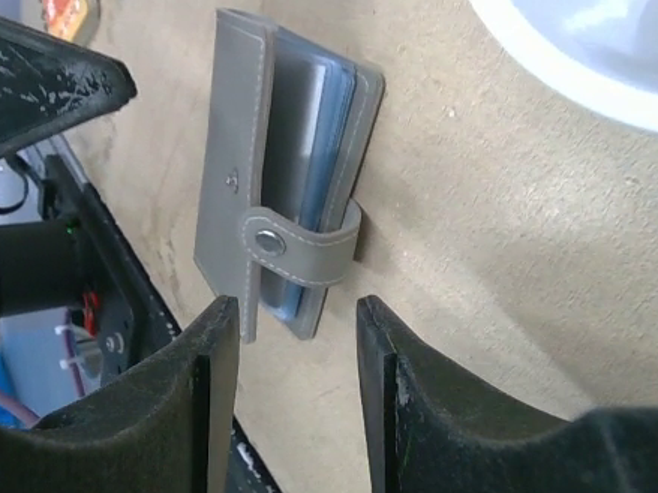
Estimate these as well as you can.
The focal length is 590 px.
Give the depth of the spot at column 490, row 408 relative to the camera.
Approx. 79mm

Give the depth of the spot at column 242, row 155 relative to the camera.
Approx. 184mm

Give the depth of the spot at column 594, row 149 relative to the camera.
Approx. 133mm

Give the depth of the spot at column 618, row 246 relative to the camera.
Approx. 132mm

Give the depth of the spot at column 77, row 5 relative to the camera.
Approx. 365mm

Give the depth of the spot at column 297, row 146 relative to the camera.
Approx. 182mm

